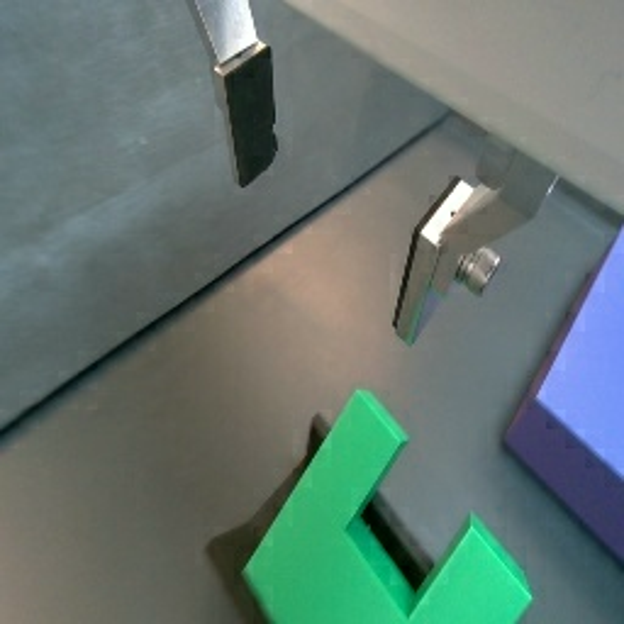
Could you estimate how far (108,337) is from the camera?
0.967ft

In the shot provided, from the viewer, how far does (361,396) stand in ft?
0.642

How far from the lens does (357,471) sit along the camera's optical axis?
0.627ft

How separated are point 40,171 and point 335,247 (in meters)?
0.252

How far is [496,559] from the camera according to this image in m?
0.162

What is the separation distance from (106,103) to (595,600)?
44.0 centimetres

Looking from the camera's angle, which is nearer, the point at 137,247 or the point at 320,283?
the point at 137,247

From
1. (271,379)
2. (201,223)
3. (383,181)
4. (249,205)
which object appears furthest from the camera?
(383,181)

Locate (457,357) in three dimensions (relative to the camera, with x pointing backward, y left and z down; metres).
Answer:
(-0.333, -0.134, 0.030)

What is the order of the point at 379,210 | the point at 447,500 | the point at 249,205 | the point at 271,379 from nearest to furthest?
the point at 447,500
the point at 271,379
the point at 249,205
the point at 379,210

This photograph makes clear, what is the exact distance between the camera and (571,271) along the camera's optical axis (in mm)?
404

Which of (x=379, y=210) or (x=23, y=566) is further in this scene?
(x=379, y=210)

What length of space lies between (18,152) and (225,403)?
0.201 m

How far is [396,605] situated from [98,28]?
1.182ft

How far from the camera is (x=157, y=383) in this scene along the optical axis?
293 millimetres

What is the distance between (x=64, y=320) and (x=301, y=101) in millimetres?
270

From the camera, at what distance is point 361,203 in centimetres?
42.5

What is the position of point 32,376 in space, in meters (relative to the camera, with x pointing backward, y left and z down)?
(-0.268, 0.194, 0.035)

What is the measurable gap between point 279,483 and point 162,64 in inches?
10.82

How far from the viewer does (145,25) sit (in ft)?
1.032

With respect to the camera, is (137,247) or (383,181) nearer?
(137,247)

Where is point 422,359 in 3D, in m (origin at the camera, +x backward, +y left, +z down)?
(-0.328, -0.102, 0.031)

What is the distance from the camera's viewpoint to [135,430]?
0.273 meters
